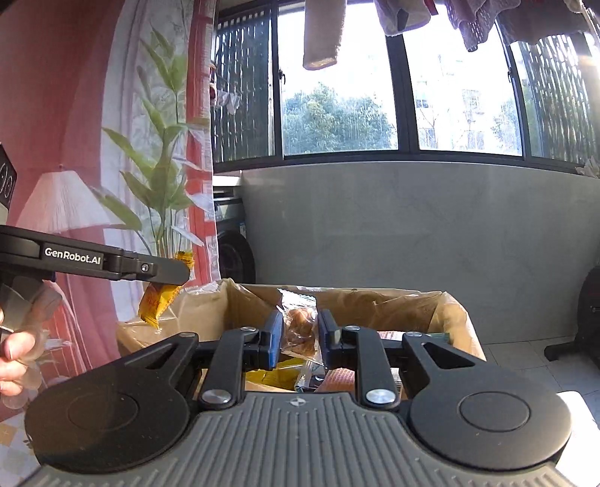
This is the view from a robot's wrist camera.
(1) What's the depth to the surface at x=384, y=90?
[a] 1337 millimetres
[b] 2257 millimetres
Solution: [a] 1337 millimetres
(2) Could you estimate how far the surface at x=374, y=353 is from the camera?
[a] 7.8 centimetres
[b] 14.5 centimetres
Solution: [a] 7.8 centimetres
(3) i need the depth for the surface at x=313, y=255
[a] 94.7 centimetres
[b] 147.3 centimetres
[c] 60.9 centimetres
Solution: [b] 147.3 centimetres
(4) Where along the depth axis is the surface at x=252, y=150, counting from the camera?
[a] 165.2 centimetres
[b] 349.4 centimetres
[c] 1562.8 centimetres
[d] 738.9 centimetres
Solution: [a] 165.2 centimetres
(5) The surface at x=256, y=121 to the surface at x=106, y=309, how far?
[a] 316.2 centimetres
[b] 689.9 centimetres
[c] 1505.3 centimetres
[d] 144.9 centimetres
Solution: [d] 144.9 centimetres
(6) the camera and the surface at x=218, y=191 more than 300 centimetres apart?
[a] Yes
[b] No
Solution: [b] No
